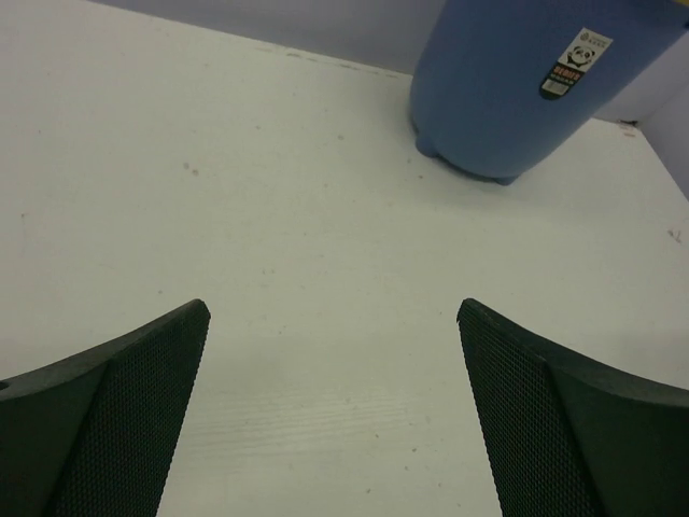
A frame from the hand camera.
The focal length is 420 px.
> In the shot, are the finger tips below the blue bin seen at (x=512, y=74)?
Yes.
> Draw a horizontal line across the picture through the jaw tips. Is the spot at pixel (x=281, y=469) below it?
Yes.
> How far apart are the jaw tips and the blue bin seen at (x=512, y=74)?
That's about 37.1cm.
